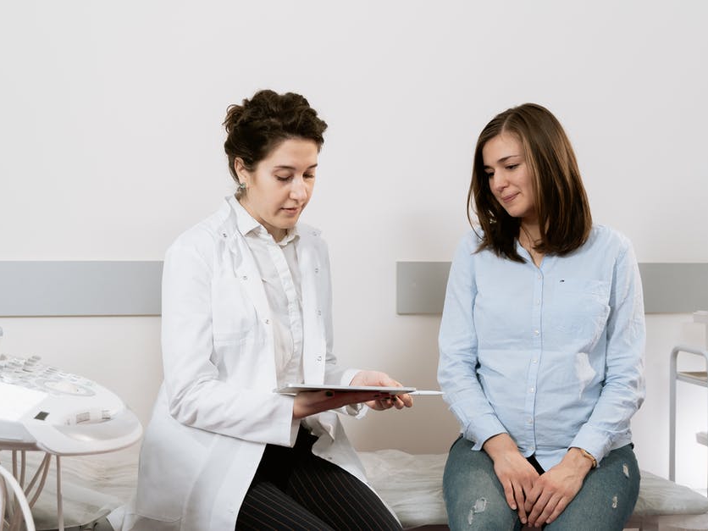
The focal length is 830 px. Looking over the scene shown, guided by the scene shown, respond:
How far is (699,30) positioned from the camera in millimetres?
2505

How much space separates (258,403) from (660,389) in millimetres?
1503

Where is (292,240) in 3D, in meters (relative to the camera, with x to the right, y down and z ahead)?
(-0.13, -0.05, 1.80)

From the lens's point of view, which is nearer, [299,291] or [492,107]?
[299,291]

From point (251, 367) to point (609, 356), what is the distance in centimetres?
77

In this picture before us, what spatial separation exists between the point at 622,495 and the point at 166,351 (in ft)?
3.08

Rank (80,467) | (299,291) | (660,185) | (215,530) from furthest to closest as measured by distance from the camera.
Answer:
1. (660,185)
2. (80,467)
3. (299,291)
4. (215,530)

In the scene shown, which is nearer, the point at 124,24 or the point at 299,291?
the point at 299,291

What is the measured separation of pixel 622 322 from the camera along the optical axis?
1.79 meters

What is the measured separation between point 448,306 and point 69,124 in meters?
1.10

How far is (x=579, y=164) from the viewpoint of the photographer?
96.4 inches

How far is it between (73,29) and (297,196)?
3.09 ft

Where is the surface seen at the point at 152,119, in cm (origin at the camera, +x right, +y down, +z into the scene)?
(-54, -39, 222)

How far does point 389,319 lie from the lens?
2.36 m

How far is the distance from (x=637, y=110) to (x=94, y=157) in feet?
5.11

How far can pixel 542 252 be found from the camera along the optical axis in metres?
1.83

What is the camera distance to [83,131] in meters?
2.20

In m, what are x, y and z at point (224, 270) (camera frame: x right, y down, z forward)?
(-0.25, 0.01, 1.63)

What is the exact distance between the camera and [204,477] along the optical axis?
152 cm

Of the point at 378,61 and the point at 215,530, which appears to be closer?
the point at 215,530

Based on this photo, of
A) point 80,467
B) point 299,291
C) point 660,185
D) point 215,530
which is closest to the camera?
point 215,530

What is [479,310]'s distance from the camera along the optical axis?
6.07 feet

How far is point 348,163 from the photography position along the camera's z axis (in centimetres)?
232
